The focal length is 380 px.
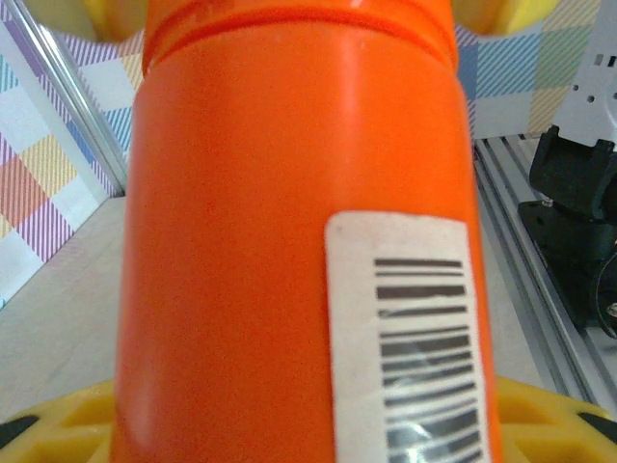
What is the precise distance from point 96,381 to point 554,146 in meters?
0.536

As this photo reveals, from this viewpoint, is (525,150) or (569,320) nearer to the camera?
(569,320)

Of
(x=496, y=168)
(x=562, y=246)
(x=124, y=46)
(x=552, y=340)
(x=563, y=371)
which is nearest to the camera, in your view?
(x=563, y=371)

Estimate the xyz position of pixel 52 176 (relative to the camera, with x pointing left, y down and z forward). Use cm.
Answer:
(46.1, -10.4, 69.0)

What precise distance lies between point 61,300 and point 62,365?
138 mm

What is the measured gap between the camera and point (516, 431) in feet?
0.184

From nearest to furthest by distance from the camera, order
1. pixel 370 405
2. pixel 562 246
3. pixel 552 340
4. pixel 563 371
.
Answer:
pixel 370 405 < pixel 563 371 < pixel 552 340 < pixel 562 246

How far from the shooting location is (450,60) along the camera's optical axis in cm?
6.3

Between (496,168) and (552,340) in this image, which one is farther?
(496,168)

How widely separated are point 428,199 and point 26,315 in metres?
0.660

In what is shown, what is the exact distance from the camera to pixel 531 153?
603 millimetres

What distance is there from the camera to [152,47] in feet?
0.201

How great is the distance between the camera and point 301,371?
0.147 ft

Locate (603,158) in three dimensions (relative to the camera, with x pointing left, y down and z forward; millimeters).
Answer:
(-248, -61, 309)

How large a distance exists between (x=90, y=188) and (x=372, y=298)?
85.9 cm

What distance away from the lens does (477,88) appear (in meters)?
0.628

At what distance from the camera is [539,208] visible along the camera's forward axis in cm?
48.6

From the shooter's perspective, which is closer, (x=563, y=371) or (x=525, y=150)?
(x=563, y=371)

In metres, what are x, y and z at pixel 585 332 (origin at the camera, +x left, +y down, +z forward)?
(-0.265, 0.093, 0.352)

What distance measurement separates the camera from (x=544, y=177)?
1.196ft

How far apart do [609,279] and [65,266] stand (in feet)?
2.466

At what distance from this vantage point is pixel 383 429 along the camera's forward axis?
0.145 ft

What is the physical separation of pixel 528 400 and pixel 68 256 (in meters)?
0.743
